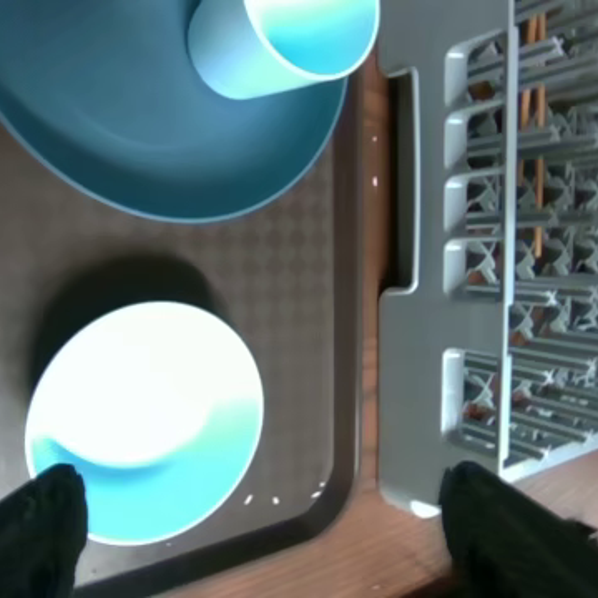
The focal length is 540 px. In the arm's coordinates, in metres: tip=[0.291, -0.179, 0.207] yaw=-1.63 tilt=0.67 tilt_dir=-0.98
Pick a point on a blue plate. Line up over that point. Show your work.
Blue plate: at (183, 155)
Where the gripper would land: (53, 353)
Gap right in the picture ≈ 0.078 m
Gap up in the picture ≈ 0.101 m
Picture right, in the arm's axes = (cos(yaw), sin(yaw)) = (cos(-1.63), sin(-1.63)) = (-0.059, -0.998)
Picture up, in the arm's axes = (-sin(yaw), cos(yaw)) = (0.998, -0.059)
Move = gap right · picture right + gap up · picture up = 0.078 · (-0.059, -0.998) + 0.101 · (0.998, -0.059) = (0.096, -0.084) m
Target = tip + move = (0.291, -0.179) + (0.096, -0.084) = (0.387, -0.263) m
Distance to move = √(0.096² + (-0.084)²) = 0.128 m
Lined up already (within 0.02 m)? 0.128 ≥ 0.02, so no
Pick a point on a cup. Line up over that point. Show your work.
Cup: at (286, 30)
Where the gripper would land: (53, 353)
Gap right in the picture ≈ 0.122 m
Gap up in the picture ≈ 0.167 m
Picture right, in the arm's axes = (cos(yaw), sin(yaw)) = (cos(-1.63), sin(-1.63)) = (-0.059, -0.998)
Picture up, in the arm's axes = (-sin(yaw), cos(yaw)) = (0.998, -0.059)
Move = gap right · picture right + gap up · picture up = 0.122 · (-0.059, -0.998) + 0.167 · (0.998, -0.059) = (0.159, -0.132) m
Target = tip + move = (0.291, -0.179) + (0.159, -0.132) = (0.450, -0.311) m
Distance to move = √(0.159² + (-0.132)²) = 0.207 m
Lined up already (within 0.02 m)? 0.207 ≥ 0.02, so no
